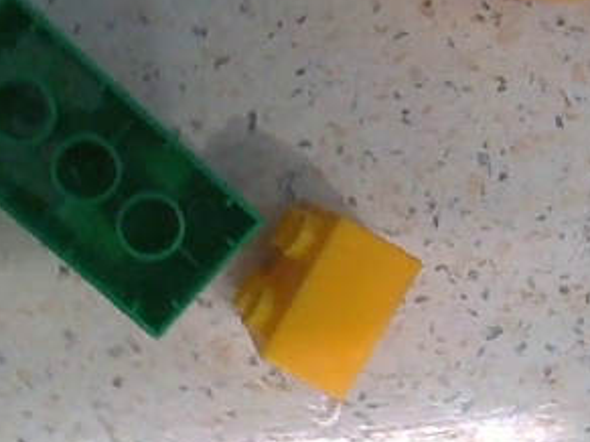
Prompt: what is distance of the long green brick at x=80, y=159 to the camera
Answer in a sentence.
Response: Relative to the camera, the long green brick at x=80, y=159 sits at a depth of 152 millimeters.

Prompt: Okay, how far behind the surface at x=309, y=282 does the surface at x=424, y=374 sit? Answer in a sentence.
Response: The range offset of the surface at x=424, y=374 beyond the surface at x=309, y=282 is 40 millimeters.

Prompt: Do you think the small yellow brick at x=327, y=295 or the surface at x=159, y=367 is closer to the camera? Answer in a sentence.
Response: Checking the small yellow brick at x=327, y=295 against the surface at x=159, y=367, the one with less depth is the small yellow brick at x=327, y=295.

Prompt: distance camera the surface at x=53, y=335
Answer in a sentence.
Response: The scene depth at the surface at x=53, y=335 is 170 millimeters.

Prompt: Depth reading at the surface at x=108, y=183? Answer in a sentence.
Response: The surface at x=108, y=183 appears at a camera distance of 151 millimeters.

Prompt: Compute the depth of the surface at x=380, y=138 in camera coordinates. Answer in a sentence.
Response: The estimated depth of the surface at x=380, y=138 from the camera is 180 millimeters.

